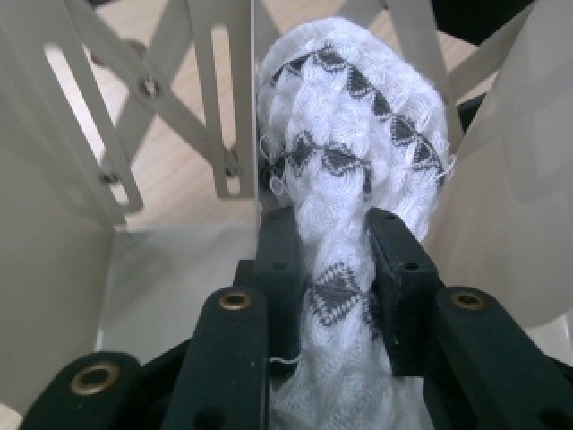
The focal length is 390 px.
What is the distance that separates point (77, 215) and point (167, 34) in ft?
0.341

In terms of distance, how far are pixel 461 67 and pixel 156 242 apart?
183 millimetres

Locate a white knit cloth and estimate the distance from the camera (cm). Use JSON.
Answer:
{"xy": [353, 126], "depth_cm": 10.5}

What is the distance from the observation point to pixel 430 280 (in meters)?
0.077

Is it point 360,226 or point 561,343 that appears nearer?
point 360,226

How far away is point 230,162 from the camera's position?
20.3 centimetres

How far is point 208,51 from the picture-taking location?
5.96 inches

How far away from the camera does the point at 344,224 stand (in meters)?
0.094

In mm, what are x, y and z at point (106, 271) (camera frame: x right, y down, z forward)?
(-100, 31, 217)

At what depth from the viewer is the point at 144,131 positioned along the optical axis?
0.601ft

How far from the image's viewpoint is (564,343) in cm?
20.8

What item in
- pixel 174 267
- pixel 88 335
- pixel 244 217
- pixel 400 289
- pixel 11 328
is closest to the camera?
pixel 400 289

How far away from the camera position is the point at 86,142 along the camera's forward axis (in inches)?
7.11

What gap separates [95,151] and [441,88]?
163 mm

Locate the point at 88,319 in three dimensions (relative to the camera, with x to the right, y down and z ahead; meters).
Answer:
(-0.098, 0.052, 0.192)

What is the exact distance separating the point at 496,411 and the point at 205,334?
0.043 meters

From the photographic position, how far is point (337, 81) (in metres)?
0.111

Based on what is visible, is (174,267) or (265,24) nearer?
(265,24)
